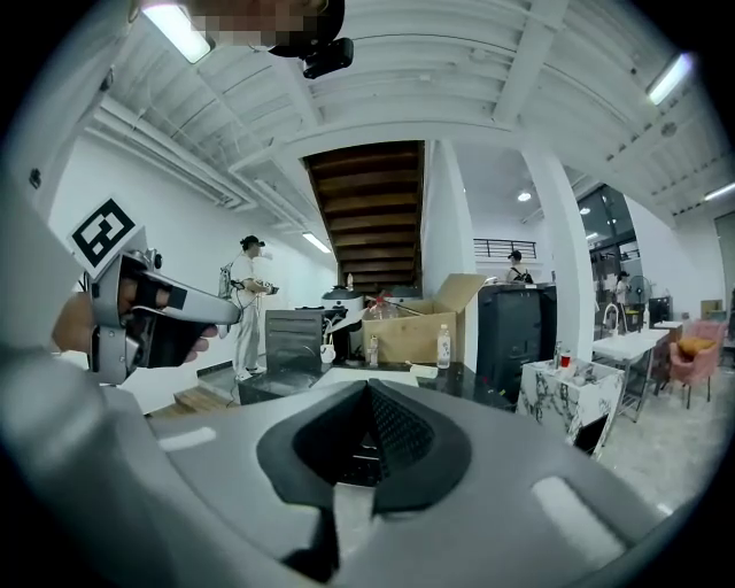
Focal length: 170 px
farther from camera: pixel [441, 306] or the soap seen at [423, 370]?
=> The farther one is pixel [441, 306].
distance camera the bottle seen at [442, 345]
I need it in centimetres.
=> 83 cm.
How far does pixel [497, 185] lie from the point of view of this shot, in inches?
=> 117 in.
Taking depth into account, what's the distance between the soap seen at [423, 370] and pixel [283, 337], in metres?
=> Roughly 1.02 m.
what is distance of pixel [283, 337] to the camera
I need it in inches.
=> I'd say 48 in.
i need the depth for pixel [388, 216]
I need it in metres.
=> Looks like 2.15 m.
